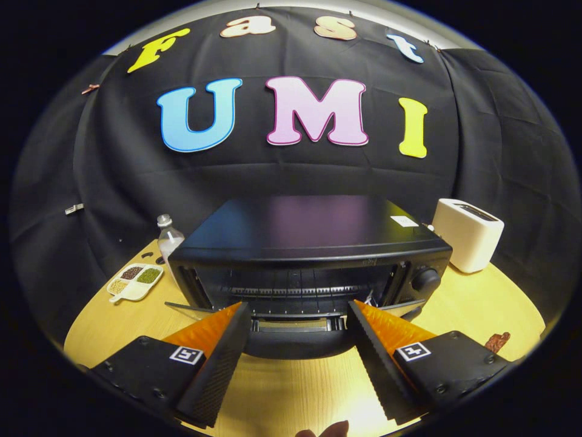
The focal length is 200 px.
Would you say the spot at (207, 215) or the black boxy toaster oven at (308, 260) is farther from the camera? -> Checking the spot at (207, 215) against the black boxy toaster oven at (308, 260), the farther from the camera turns out to be the spot at (207, 215).
distance from camera to the spot at (310, 224)? In centimeters, please. -> In camera coordinates, the spot at (310, 224) has a depth of 23.3 cm.
How far away from the viewer does the spot at (213, 257) sit? In centimeters, please. -> Relative to the camera, the spot at (213, 257) sits at a depth of 17.6 cm.
distance camera the spot at (326, 237)
In centimeters, please. -> The camera sees the spot at (326, 237) at a depth of 20.5 cm.
how much further is the spot at (438, 161) than the spot at (462, 253) from the cam
In centimeters, please. -> The spot at (438, 161) is farther from the camera than the spot at (462, 253) by 31.7 cm.
